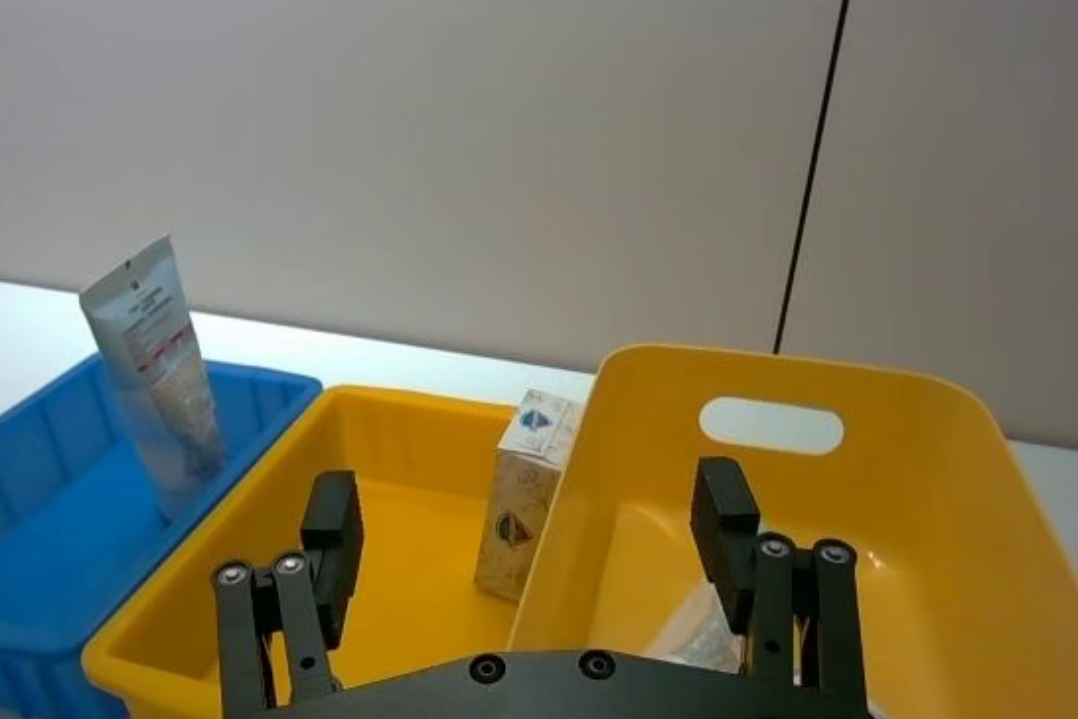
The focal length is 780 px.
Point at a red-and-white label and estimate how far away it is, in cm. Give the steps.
Location: (156, 348)
Opposite edges: (116, 392), (206, 367)
Span in the image = √((206 − 116)² + (392 − 367)²) = 93 px
True span ≈ 5.2 cm
Depth = focal length × true span ÷ span in the image = 780 × 5.2 ÷ 93 = 43.6 cm
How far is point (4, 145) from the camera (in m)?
0.73
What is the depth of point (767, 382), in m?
0.41
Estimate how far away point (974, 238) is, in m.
0.51
